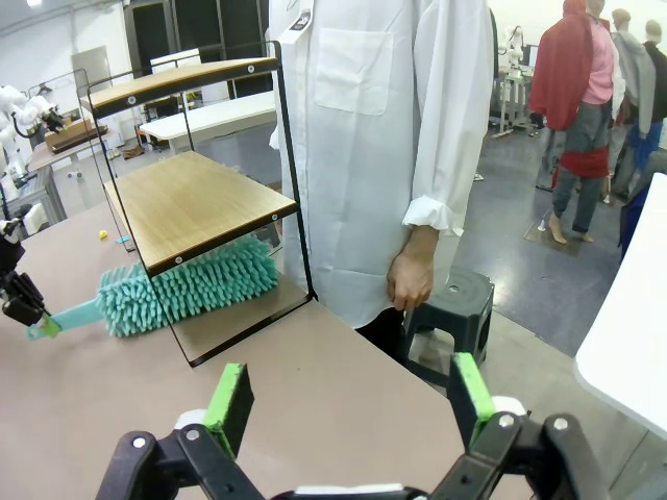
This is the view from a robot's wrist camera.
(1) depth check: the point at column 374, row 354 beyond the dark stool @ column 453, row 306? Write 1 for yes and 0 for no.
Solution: 0
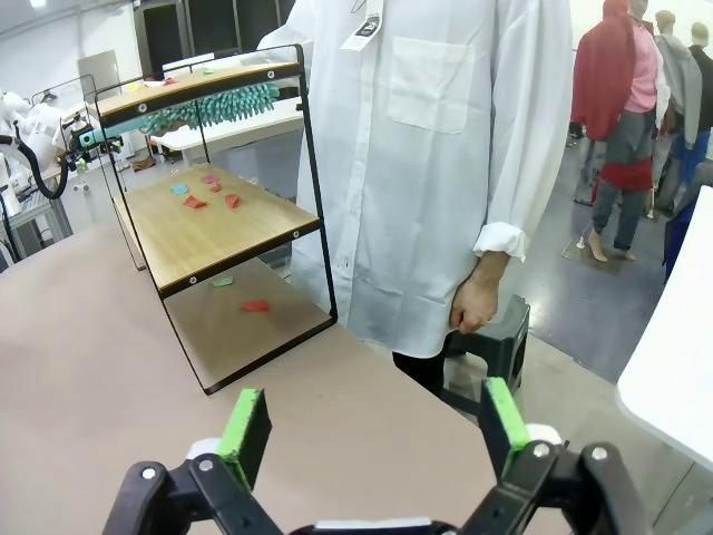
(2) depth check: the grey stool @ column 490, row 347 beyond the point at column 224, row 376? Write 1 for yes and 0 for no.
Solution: 1
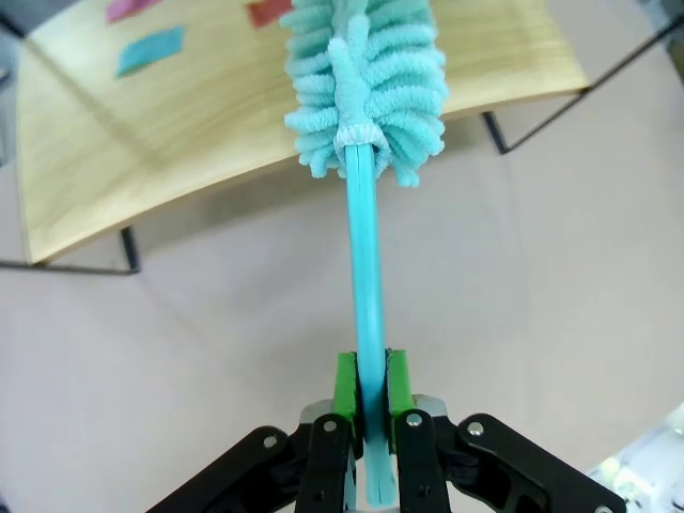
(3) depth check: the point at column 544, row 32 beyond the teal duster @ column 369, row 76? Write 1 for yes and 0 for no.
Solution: 1
